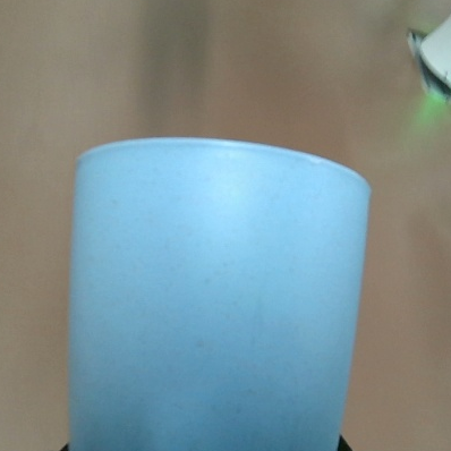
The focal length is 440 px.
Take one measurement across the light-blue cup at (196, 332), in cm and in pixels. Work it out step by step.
Physical size: about 6.7 cm
Edges: (69, 326), (353, 341)
Size in pixels = sqrt((353 - 69)^2 + (341 - 326)^2) = 284 px
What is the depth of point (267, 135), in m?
0.63
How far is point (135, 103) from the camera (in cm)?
56.8
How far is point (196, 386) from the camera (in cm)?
8.7
